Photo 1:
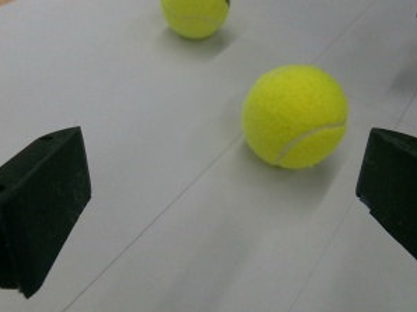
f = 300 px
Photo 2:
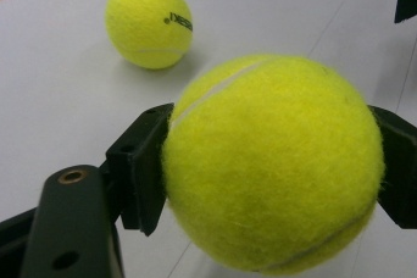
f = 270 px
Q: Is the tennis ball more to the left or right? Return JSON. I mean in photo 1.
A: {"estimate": "right"}
